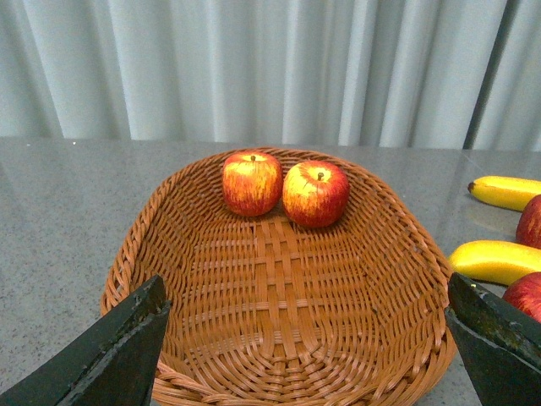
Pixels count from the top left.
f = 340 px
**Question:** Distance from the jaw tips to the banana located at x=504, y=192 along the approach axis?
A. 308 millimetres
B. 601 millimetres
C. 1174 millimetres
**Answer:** A

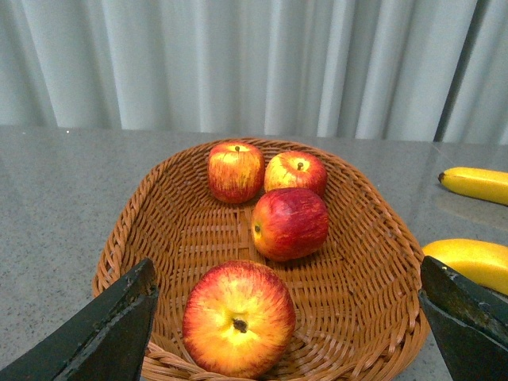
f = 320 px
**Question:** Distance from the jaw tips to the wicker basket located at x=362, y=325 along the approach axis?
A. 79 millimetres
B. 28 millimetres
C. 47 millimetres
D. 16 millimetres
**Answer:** A

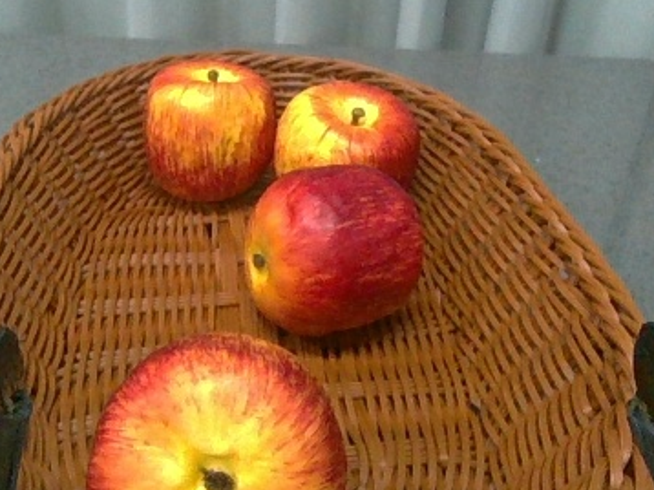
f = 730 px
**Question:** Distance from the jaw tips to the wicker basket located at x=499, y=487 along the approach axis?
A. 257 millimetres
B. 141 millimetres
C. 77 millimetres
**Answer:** C

